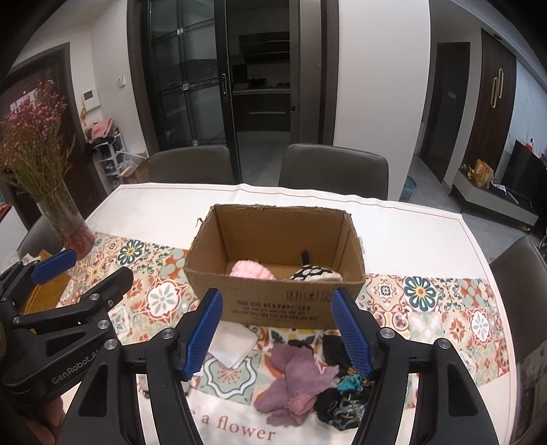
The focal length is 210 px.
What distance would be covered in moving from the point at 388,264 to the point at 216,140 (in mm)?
1601

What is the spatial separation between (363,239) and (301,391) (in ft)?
1.256

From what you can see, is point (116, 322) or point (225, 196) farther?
point (225, 196)

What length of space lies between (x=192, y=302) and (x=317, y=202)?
0.433 m

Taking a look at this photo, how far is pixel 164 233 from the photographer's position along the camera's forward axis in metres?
0.533

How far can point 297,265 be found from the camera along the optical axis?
43.7 centimetres

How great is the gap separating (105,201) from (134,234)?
381mm

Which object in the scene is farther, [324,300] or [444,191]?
[444,191]

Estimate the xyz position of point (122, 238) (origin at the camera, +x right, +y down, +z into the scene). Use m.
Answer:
(-0.471, 0.008, 0.521)

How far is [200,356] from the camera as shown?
0.083 meters

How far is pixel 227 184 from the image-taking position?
72.3 cm

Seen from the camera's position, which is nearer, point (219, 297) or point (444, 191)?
point (219, 297)

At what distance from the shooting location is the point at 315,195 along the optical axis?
63.1 centimetres

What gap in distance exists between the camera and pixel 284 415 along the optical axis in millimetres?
227

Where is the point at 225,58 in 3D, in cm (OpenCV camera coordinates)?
(-34.8, -121.0, 102.9)

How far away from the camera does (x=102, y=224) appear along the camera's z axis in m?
0.579

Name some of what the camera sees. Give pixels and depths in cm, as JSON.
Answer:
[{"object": "purple cloth", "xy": [294, 383], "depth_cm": 24.6}, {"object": "open cardboard box", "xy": [274, 301], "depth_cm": 27.2}, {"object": "black-and-white patterned pouch", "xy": [315, 274], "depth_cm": 34.2}, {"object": "dark patterned scarf", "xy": [345, 397], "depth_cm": 21.7}, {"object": "folded white cloth", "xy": [232, 344], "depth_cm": 32.2}]

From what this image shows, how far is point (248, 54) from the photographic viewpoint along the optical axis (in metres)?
2.454
